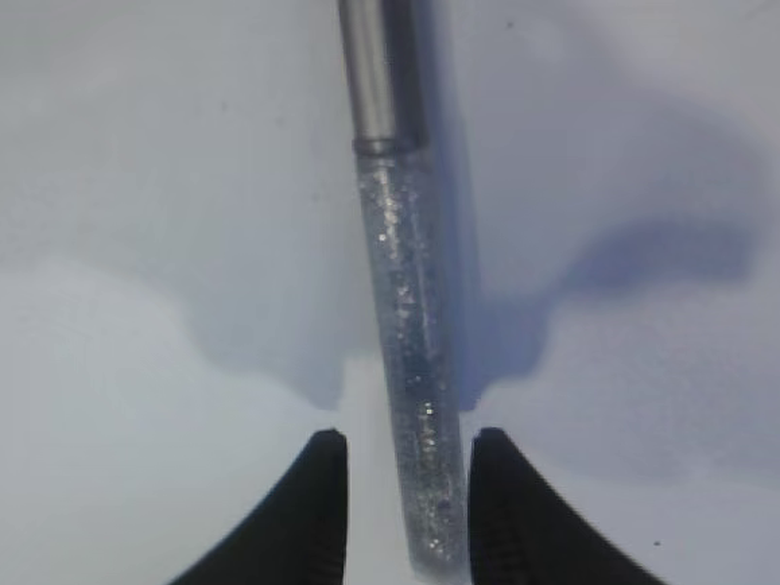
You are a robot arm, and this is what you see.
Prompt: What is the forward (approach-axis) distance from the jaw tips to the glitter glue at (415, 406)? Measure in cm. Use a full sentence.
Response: The axial distance from the jaws to the glitter glue at (415, 406) is 1.4 cm.

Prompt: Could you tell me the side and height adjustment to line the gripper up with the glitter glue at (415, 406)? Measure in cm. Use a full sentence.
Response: To face the glitter glue at (415, 406) head-on, the hand should translate 0.2 cm to the right and 0.6 cm up.

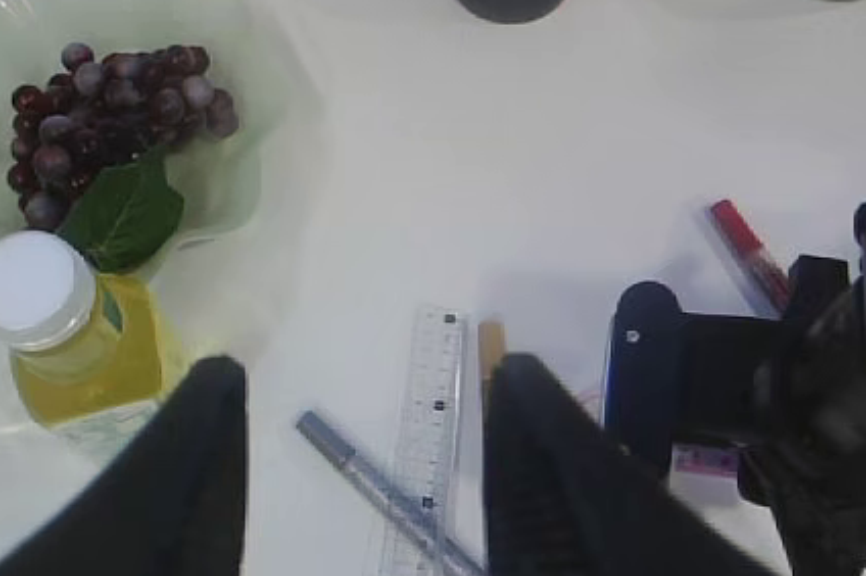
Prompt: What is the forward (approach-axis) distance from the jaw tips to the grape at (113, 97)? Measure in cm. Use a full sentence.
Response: The axial distance from the jaws to the grape at (113, 97) is 41.3 cm.

